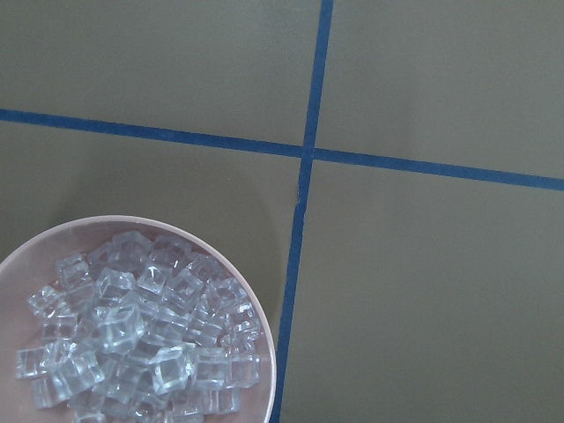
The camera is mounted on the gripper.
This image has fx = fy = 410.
<question>Which of these two is further from the camera: point 95,315, point 380,327?
(A) point 95,315
(B) point 380,327</question>
<answer>(B) point 380,327</answer>
<question>Give me the range from the camera to point 425,355.
(A) 24.7 cm
(B) 35.8 cm</question>
<answer>(B) 35.8 cm</answer>
<question>Roughly how far is point 465,116 from point 380,327 in the actual scene?
(A) 9.1 cm
(B) 19.7 cm</question>
<answer>(B) 19.7 cm</answer>
